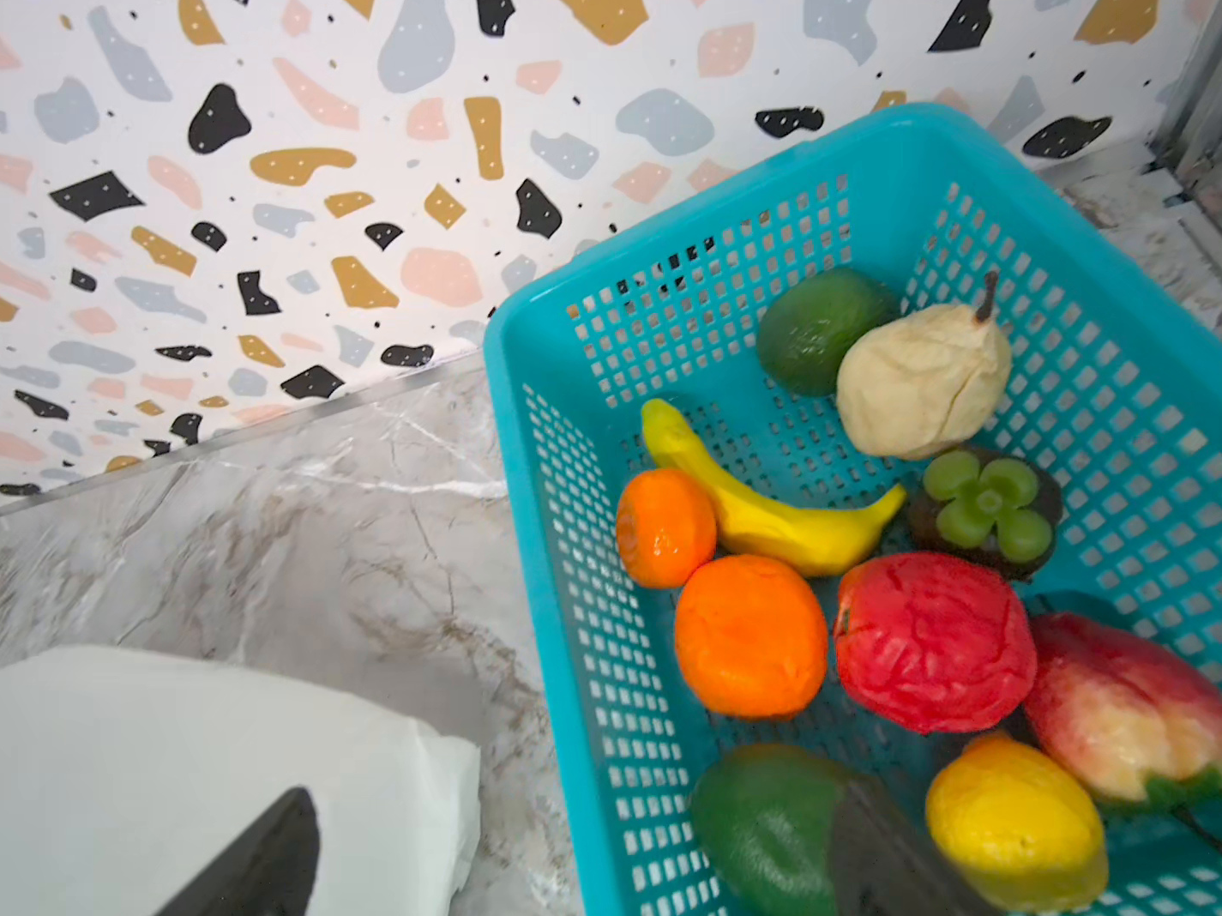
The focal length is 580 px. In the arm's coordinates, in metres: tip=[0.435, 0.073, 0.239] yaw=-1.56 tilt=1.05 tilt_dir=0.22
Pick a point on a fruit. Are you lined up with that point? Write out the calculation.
Fruit: at (931, 640)
Going straight down, the gripper lands at: (713, 839)
Offset right in the image: about 0.093 m
Offset up in the image: about 0.060 m
Image right, in the arm's axes = (cos(yaw), sin(yaw)) = (cos(-1.56), sin(-1.56)) = (0.011, -1.000)
Image up, in the arm's axes = (-sin(yaw), cos(yaw)) = (1.000, 0.011)
Move = offset right * image right + offset up * image up = 0.093 * (0.011, -1.000) + 0.060 * (1.000, 0.011) = (0.061, -0.092) m
Target = tip + move = (0.435, 0.073) + (0.061, -0.092) = (0.496, -0.019) m
Length of the move = sqrt(0.061^2 + (-0.092)^2) = 0.110 m
Lined up (within 0.02 m)? 0.110 >= 0.02, so no
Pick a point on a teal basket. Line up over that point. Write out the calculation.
Teal basket: at (1207, 475)
Going straight down, the gripper lands at: (713, 839)
Offset right in the image: about 0.189 m
Offset up in the image: about 0.100 m
Image right, in the arm's axes = (cos(yaw), sin(yaw)) = (cos(-1.56), sin(-1.56)) = (0.011, -1.000)
Image up, in the arm's axes = (-sin(yaw), cos(yaw)) = (1.000, 0.011)
Move = offset right * image right + offset up * image up = 0.189 * (0.011, -1.000) + 0.100 * (1.000, 0.011) = (0.102, -0.188) m
Target = tip + move = (0.435, 0.073) + (0.102, -0.188) = (0.537, -0.115) m
Length of the move = sqrt(0.102^2 + (-0.188)^2) = 0.214 m
Already lined up (within 0.02 m)? 0.214 >= 0.02, so no
